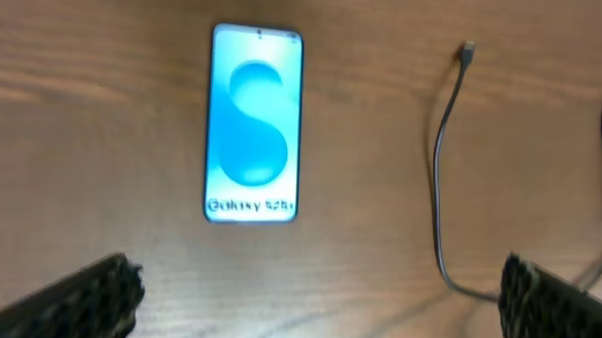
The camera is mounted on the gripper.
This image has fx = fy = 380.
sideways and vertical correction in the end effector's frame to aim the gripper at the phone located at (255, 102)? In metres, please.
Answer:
0.055 metres left and 0.029 metres down.
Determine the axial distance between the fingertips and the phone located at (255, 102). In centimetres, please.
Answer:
21.9 centimetres.
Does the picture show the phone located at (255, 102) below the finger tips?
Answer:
No.
